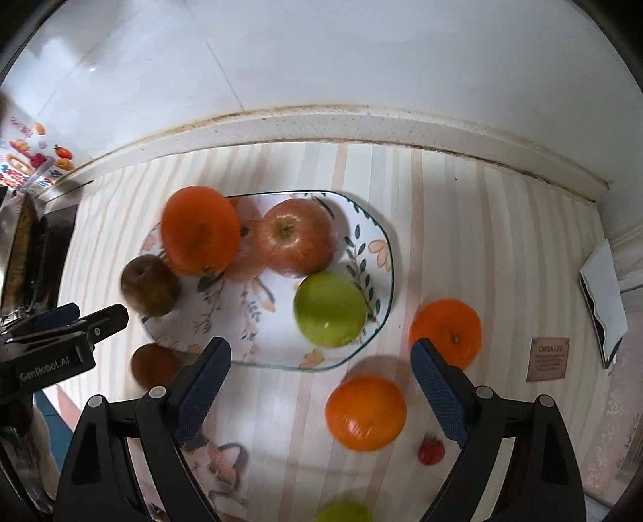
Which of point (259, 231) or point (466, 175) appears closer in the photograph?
point (259, 231)

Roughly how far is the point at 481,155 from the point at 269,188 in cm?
26.0

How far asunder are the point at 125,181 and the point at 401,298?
0.469 meters

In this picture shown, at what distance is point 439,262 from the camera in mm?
219

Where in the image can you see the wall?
[322, 52]

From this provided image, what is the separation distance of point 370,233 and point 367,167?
9.2 cm

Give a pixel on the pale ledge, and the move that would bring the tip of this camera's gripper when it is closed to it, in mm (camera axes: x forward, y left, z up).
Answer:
(362,125), offset (109, -46, 200)

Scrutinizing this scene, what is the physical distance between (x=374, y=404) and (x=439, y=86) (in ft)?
0.939

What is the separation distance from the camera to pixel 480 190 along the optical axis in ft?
0.751

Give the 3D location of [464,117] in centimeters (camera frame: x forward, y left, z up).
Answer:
(19.7, -15.8, 17.0)

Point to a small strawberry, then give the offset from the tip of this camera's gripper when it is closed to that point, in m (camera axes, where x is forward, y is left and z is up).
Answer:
(431, 454), offset (0.031, -0.098, -0.125)

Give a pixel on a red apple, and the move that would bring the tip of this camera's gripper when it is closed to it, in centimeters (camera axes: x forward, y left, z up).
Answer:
[296,237], offset (4.3, 1.7, 6.1)

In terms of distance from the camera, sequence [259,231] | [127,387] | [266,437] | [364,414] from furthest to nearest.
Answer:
[127,387] > [266,437] > [259,231] > [364,414]

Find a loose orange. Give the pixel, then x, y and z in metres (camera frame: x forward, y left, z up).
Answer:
(365, 412), at (0.154, -0.032, -0.099)

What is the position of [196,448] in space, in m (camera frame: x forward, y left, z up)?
(0.206, 0.142, -0.202)

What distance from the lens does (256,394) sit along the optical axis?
21.4 centimetres

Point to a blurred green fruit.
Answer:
[344, 513]

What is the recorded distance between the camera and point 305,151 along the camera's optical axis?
0.268m

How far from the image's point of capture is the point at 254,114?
0.242 m

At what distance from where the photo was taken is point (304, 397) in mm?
208

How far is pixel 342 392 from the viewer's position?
0.171 m

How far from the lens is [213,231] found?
7.27 inches

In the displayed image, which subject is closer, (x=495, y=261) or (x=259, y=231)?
(x=259, y=231)
